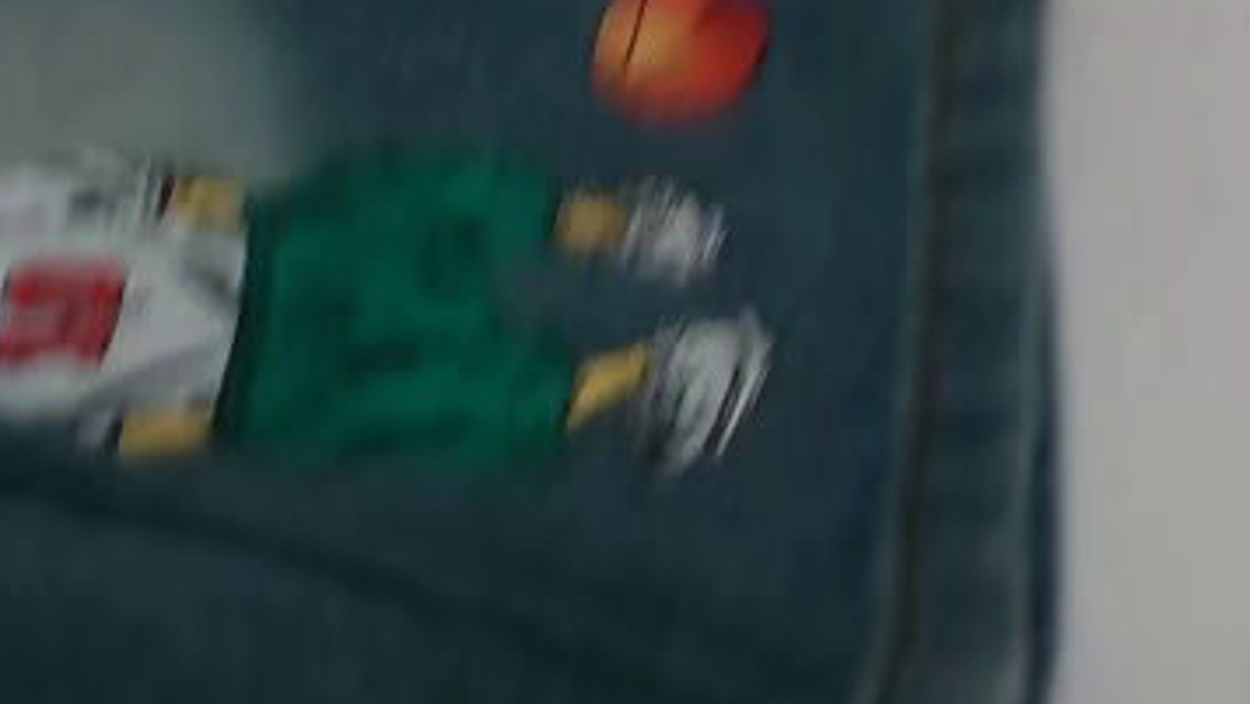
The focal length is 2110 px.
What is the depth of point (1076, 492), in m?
0.294
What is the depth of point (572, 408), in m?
0.311
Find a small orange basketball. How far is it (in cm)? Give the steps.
Position in the image: (684, 26)
Edges: (596, 40), (765, 40)
Span in pixels = 765 − 596 = 169 px
Real span ≈ 2.6 cm
Depth = focal length × real span ÷ span in pixels = 2110 × 2.6 ÷ 169 = 32.5 cm
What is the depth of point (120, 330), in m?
0.330
